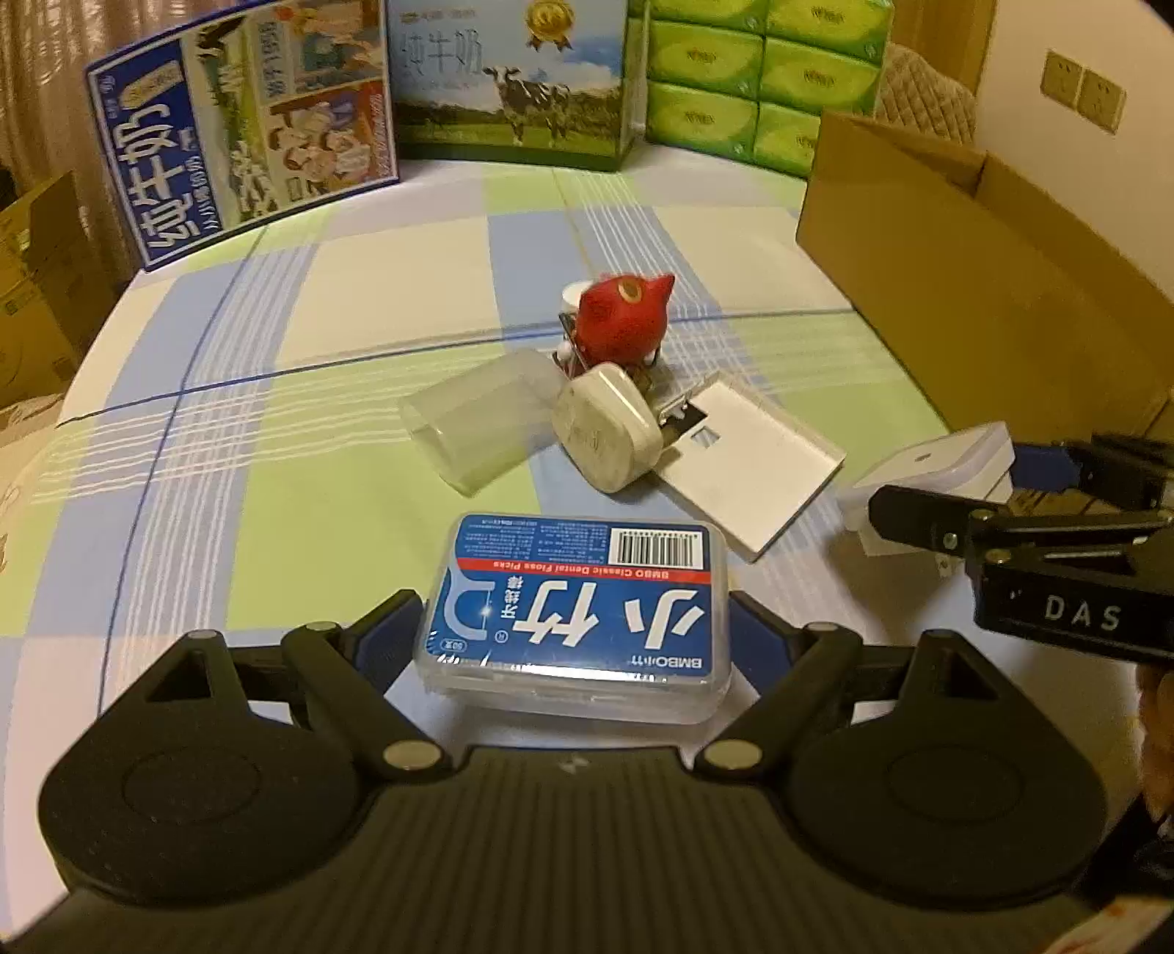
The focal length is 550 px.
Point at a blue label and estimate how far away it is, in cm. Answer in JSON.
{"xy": [532, 591], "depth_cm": 14.4}
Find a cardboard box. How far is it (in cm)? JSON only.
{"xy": [1009, 310], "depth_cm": 21.4}
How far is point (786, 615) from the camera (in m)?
0.210
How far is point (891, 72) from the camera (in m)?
0.557
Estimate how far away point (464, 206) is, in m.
0.444
